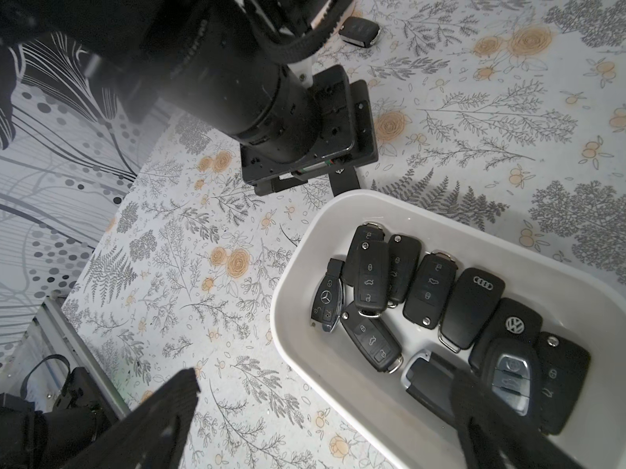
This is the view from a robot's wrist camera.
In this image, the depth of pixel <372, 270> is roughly 25 cm.
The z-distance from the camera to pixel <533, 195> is 24 cm.
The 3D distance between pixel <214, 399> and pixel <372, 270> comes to 24 cm.
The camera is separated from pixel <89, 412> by 37 cm.
